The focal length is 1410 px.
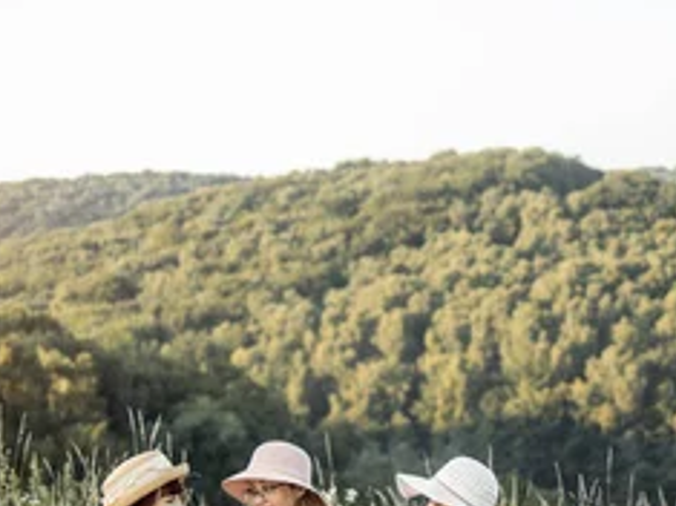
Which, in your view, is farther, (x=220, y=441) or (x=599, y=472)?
(x=599, y=472)

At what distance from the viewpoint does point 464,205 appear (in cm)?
4739

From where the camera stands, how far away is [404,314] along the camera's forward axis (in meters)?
38.9

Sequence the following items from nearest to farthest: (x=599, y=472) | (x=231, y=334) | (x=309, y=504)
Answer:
(x=309, y=504), (x=599, y=472), (x=231, y=334)

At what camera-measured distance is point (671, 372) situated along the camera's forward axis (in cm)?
3270

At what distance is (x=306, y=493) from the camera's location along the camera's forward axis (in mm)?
4652

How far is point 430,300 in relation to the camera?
132ft

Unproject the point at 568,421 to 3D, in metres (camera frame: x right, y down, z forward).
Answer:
(5.55, 4.05, 33.79)

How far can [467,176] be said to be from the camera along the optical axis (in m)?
50.1

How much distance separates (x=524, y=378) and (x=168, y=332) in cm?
1056

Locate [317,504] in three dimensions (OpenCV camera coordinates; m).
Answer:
(-0.07, 0.84, 4.68)

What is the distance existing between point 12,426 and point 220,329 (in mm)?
19359

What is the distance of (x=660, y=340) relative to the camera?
33974 mm

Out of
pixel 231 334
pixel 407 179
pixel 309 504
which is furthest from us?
pixel 407 179

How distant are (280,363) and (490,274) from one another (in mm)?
7154

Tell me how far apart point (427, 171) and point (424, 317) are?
1405 centimetres

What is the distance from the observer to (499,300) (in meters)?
38.6

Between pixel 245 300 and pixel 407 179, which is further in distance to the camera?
pixel 407 179

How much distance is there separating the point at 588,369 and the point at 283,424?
32.2 ft

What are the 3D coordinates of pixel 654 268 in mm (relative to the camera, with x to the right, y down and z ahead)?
(8451, 424, 37633)

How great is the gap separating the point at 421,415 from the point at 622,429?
20.1 feet

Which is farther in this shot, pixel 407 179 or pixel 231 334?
pixel 407 179

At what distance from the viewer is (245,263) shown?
1822 inches
